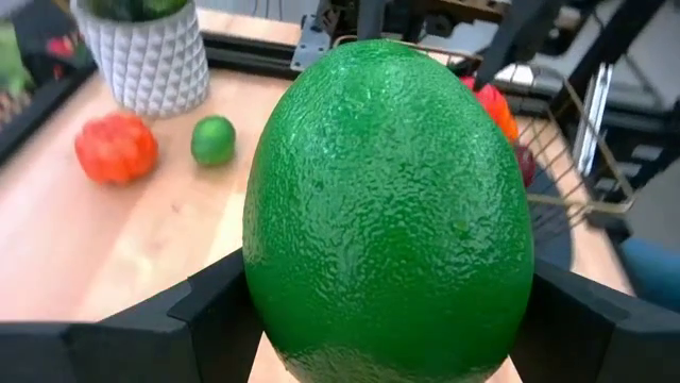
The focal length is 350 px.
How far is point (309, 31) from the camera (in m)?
0.605
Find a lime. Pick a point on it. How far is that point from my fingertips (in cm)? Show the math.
Where the fingertips would meet: pixel (374, 255), depth ≈ 11.0 cm
Lime: pixel (214, 137), depth ≈ 39.3 cm
Forward = object depth - fingertip depth = 39.3 - 11.0 = 28.3 cm
Right of the fingertips ≈ -15.7 cm
Down from the fingertips ≈ -8.4 cm
Distance = √(forward² + right² + down²) = √(28.3² + (-15.7)² + (-8.4)²) = 33.4 cm
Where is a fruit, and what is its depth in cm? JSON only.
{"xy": [388, 243], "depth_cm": 6.3}
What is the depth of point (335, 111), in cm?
6.8
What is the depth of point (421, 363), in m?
0.067
